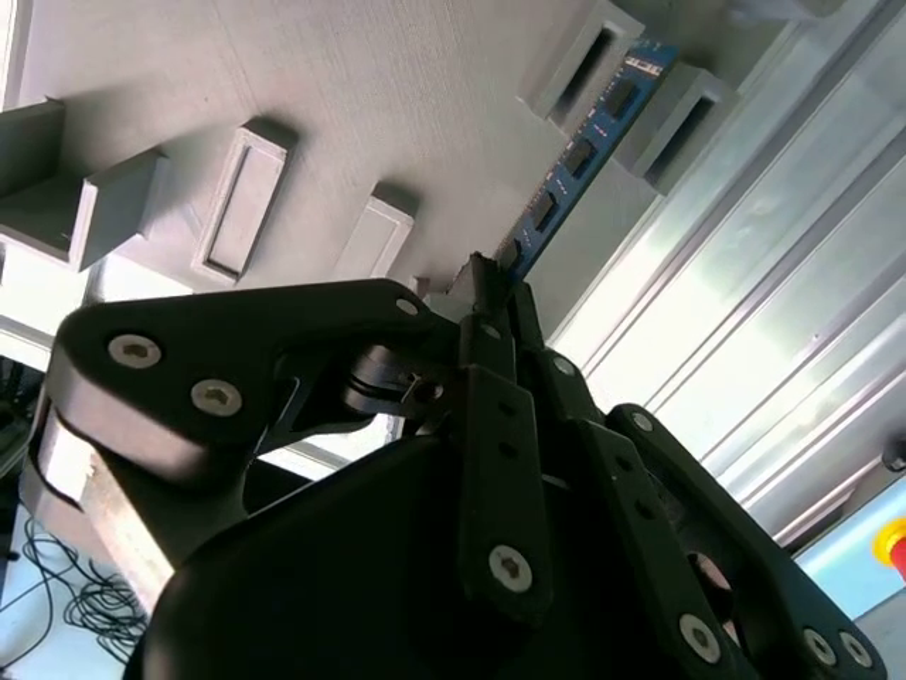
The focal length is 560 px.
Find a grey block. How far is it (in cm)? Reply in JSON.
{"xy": [262, 145], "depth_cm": 18.2}
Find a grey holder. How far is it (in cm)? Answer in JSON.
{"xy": [36, 197], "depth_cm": 18.7}
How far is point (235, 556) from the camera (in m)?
0.060
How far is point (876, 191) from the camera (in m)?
0.204
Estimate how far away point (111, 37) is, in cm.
17.6
